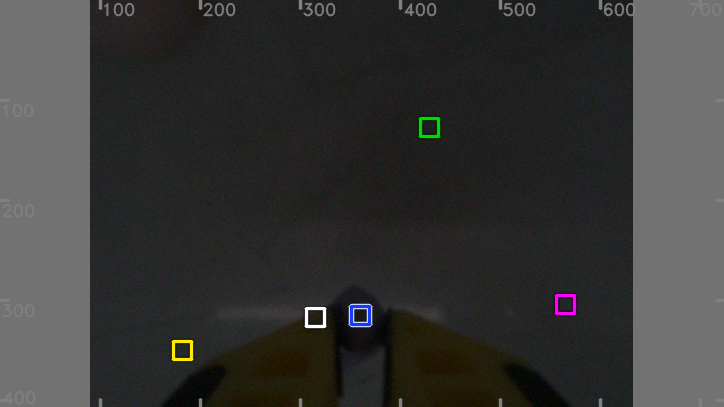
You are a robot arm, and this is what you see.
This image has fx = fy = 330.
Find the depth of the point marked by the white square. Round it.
8 centimeters
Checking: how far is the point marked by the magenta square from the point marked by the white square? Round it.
10 centimeters
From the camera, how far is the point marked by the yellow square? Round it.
15 centimeters
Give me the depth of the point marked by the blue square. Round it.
8 centimeters
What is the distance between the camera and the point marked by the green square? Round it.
12 centimeters
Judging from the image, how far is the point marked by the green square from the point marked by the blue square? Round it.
7 centimeters
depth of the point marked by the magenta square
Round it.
13 centimeters
